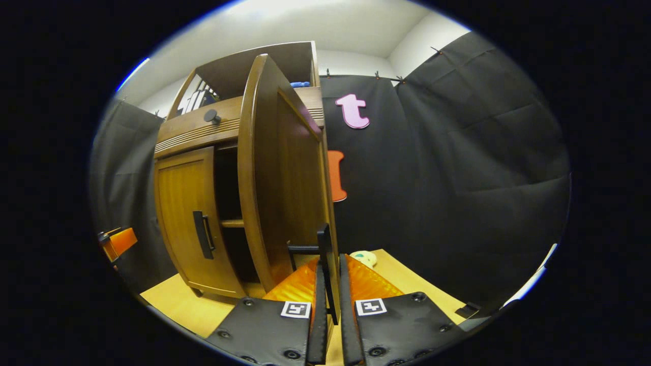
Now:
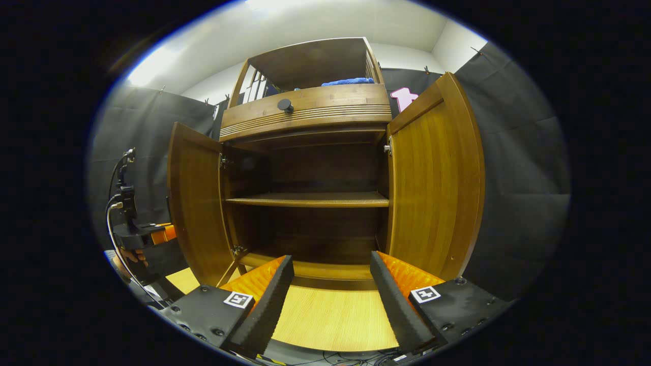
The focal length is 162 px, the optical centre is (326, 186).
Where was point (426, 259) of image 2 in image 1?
hidden
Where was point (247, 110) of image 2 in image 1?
[180, 122]
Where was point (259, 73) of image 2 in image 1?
[204, 83]
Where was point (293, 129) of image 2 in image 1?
[222, 142]
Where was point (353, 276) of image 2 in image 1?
hidden
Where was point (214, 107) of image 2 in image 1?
[163, 119]
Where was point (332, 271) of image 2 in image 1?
hidden
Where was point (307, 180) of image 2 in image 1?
hidden
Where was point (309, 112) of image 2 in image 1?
[236, 122]
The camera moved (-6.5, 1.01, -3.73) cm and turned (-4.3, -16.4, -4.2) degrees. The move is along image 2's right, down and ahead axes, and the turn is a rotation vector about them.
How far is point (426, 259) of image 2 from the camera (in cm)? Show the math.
In image 1: hidden, so can't triangulate
Estimated depth ≈ 19.2 cm
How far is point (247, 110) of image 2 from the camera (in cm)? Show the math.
In image 1: (180, 122)
Lens distortion: too large to triangulate
Estimated depth ≈ 43.5 cm
